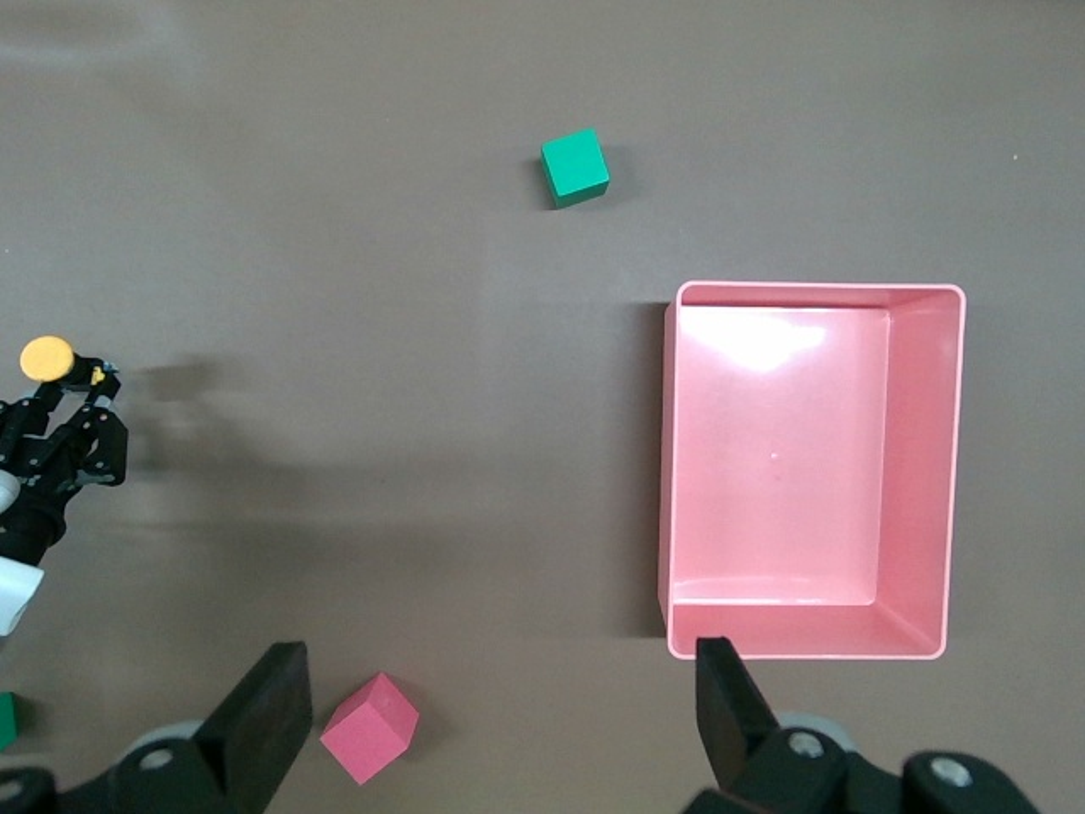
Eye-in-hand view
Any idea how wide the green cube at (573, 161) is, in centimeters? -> 5.1 cm
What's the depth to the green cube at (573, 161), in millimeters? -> 584 mm
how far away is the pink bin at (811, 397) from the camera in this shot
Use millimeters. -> 644 mm
